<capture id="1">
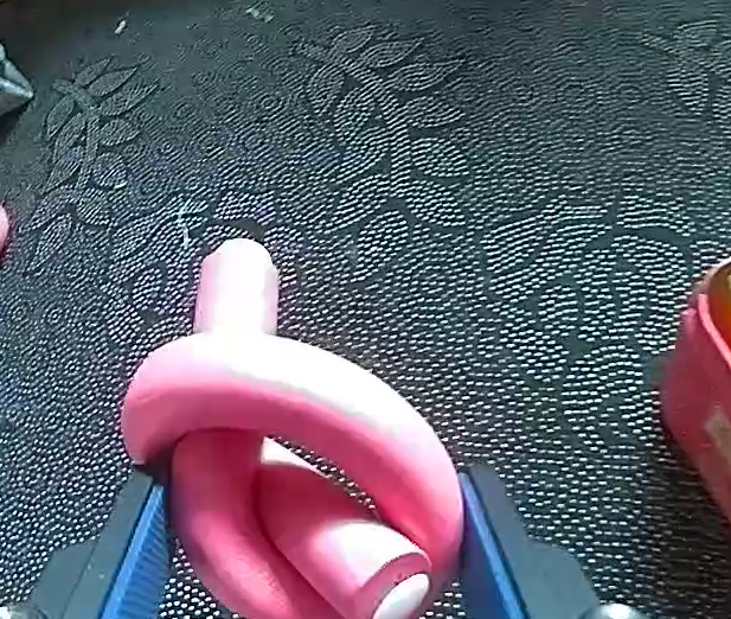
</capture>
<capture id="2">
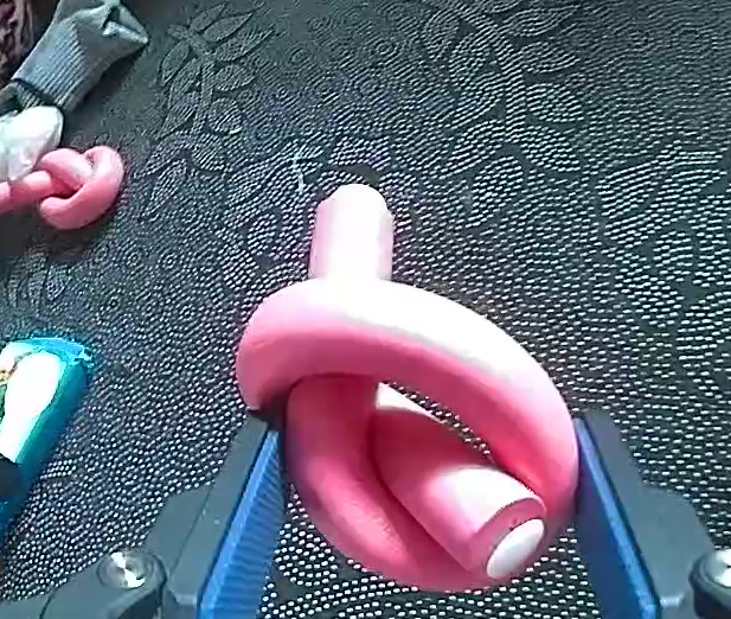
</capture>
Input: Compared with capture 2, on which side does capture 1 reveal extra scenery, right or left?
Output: right
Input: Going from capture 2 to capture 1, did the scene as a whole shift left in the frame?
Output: yes
